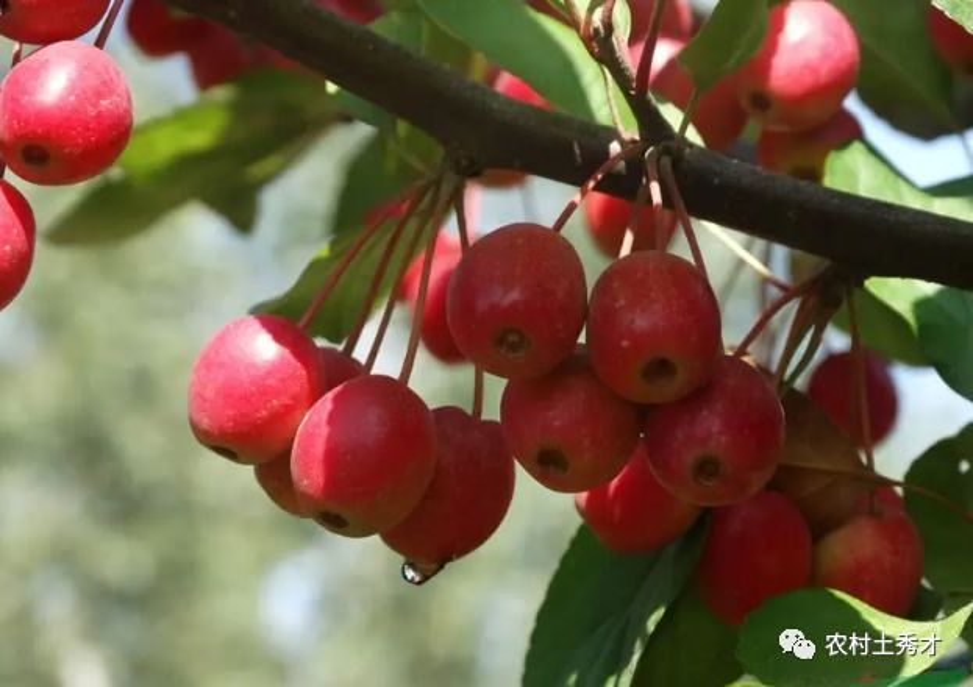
Q: How wide must the gripper open to fit around the pink fruit @ (364, 456)? Roughly is fine.
A: 2 centimetres
Q: the depth at the small red fruit @ (458, 494)? Roughly is fine.
A: 32 centimetres
Q: I need the length of the small red fruit @ (458, 494). Roughly is fine.
A: 2 centimetres
Q: which one closer to camera, the pink fruit @ (364, 456) or the green leaf @ (203, 156)?
A: the pink fruit
Q: Distance of the fruit stem @ (383, 270) from the lens? Roughly is fine.
A: 35 centimetres
